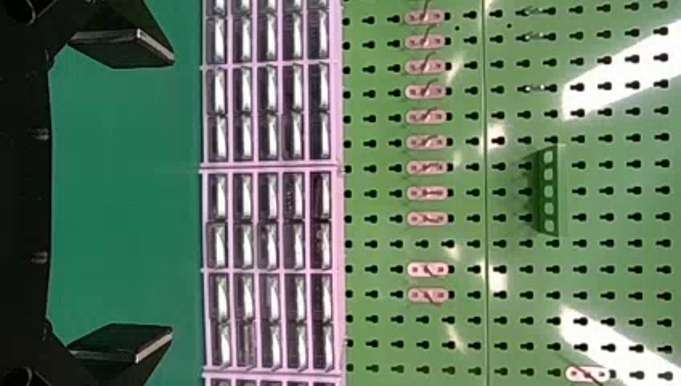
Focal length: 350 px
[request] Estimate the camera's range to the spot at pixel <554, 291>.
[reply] Roughly 67.0 cm.
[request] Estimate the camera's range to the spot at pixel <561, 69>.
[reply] Roughly 66.8 cm.
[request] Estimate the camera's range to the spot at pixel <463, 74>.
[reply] Roughly 68.5 cm.
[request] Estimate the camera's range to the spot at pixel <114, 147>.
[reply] Roughly 37.6 cm.
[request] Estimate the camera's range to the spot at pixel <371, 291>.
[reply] Roughly 71.8 cm.
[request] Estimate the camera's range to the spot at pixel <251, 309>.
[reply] Roughly 56.4 cm.
